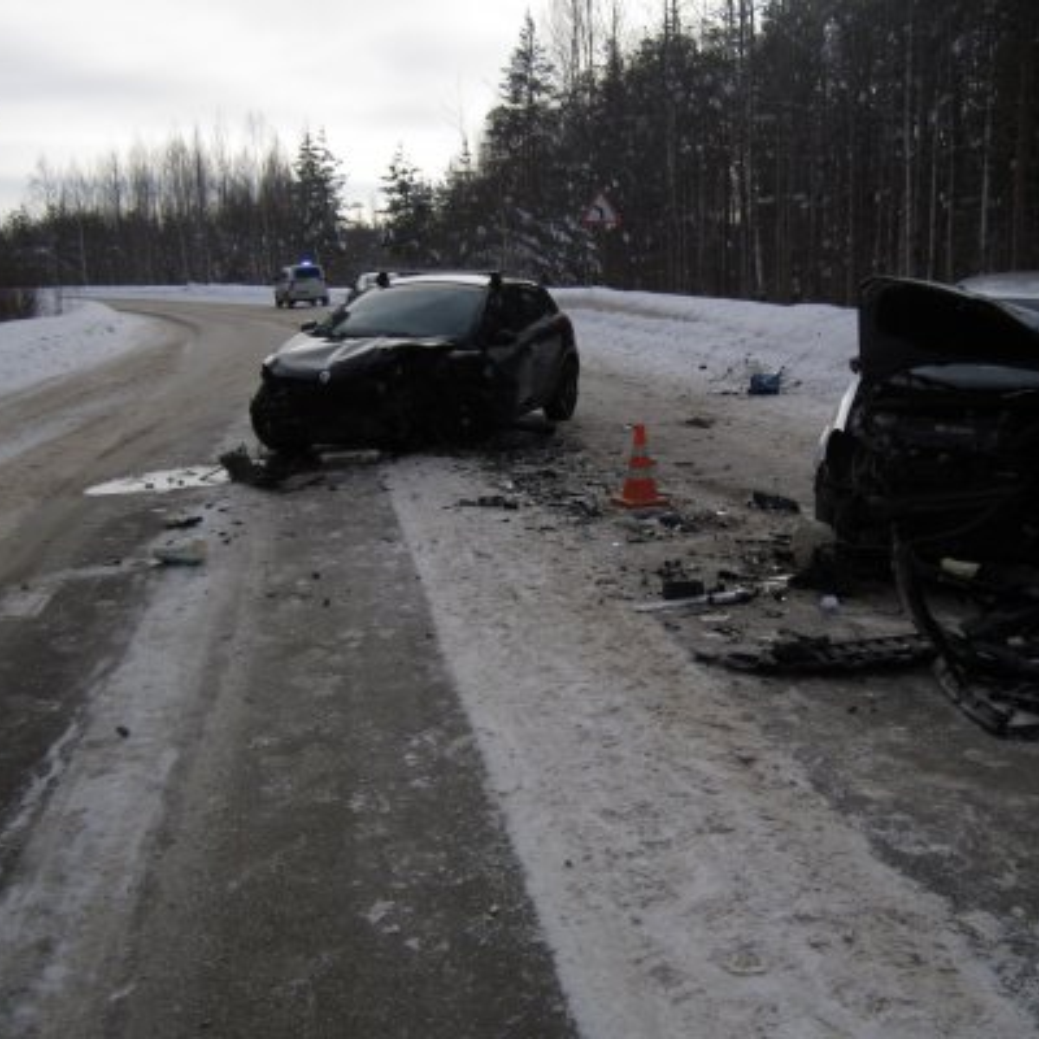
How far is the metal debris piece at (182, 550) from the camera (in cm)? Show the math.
Opposite edges: (152, 552), (206, 552)
True size ≈ 33.2 cm
Apparent size = 206 - 152 = 54 px
Focal length ≈ 1080 px
Depth = focal length × true size / apparent size = 1080 × 33.2 / 54 = 664.0 cm
